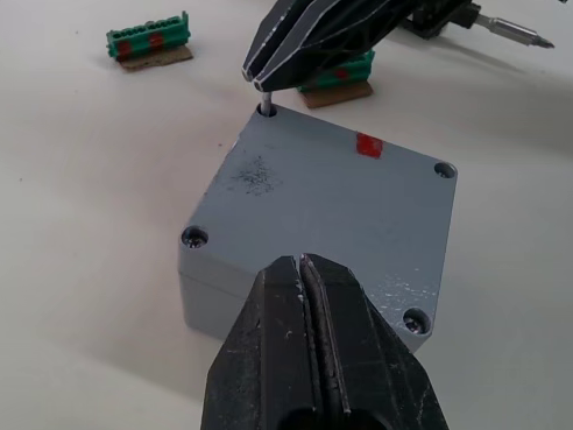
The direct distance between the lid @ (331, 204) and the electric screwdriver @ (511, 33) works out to 9.4 inches.
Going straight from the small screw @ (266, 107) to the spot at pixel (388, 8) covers 2.0 inches.
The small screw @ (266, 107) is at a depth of 6.3 inches.
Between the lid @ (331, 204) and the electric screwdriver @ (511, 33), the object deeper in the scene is the electric screwdriver.
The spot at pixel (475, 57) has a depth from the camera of 12.3 inches.
